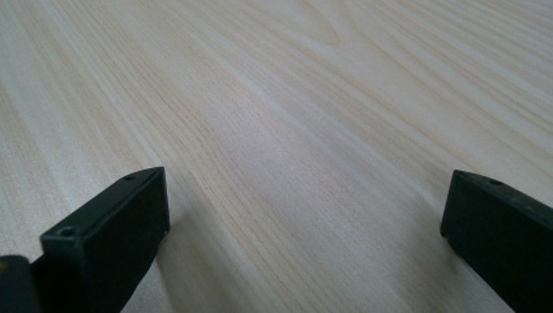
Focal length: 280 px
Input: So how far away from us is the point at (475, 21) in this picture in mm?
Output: Approx. 145 mm.
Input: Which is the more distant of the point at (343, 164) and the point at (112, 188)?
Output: The point at (343, 164).
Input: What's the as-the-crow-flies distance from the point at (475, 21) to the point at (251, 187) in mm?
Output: Approx. 144 mm.
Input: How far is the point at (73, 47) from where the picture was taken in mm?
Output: Approx. 140 mm.
